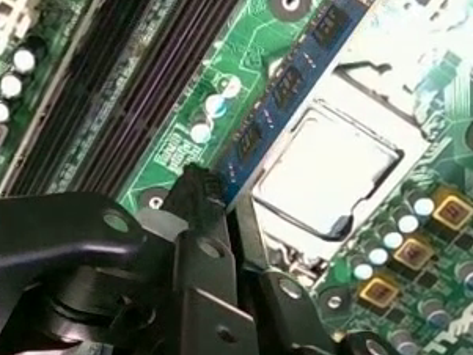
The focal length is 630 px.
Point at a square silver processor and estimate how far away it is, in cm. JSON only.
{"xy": [351, 148], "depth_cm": 19.2}
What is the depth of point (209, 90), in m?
0.190
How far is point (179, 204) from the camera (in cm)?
15.1
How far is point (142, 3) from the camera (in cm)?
17.4
